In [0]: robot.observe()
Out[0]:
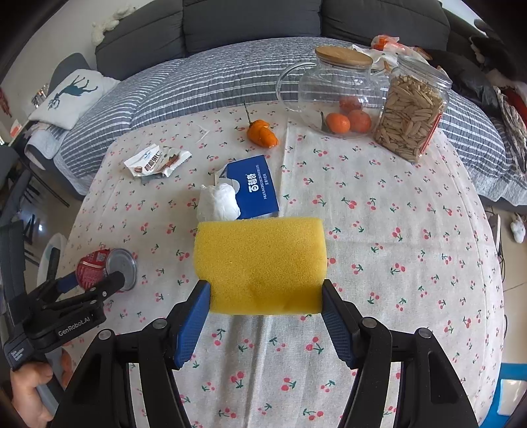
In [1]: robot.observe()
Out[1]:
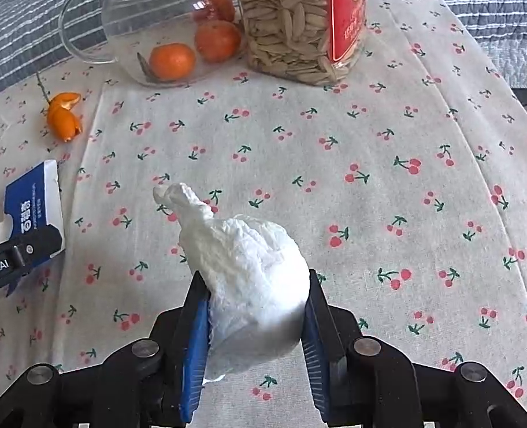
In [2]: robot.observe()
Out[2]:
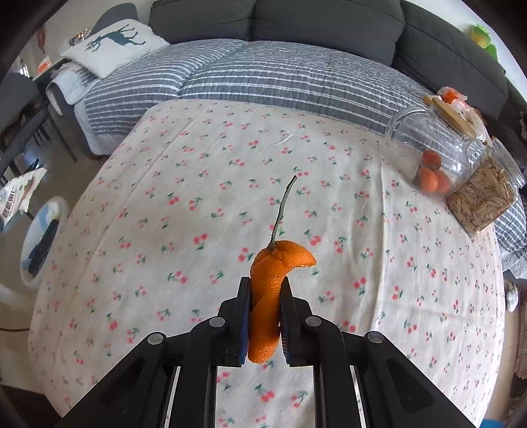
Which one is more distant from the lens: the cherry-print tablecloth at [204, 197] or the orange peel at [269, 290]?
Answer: The cherry-print tablecloth
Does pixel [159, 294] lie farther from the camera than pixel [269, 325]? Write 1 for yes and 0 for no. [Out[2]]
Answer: 1
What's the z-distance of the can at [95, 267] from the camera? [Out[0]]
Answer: 181 mm
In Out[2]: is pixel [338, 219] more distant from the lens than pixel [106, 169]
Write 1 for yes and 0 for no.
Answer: 0
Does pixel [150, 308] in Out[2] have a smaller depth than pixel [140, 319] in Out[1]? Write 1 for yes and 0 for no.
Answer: 1
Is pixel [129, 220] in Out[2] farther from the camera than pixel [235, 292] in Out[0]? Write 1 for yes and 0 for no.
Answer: 1
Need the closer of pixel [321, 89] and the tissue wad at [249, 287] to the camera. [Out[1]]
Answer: The tissue wad at [249, 287]
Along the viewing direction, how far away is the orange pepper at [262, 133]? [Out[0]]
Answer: 254 mm
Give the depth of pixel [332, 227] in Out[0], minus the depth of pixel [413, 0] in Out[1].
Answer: -102 mm
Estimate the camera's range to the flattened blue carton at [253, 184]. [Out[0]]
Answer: 212 mm
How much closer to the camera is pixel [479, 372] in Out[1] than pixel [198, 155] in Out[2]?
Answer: 175 mm
